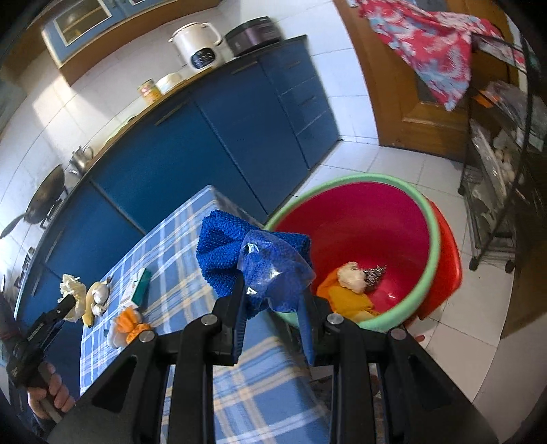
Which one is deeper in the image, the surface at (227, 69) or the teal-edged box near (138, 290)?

The surface at (227, 69) sits farther back.

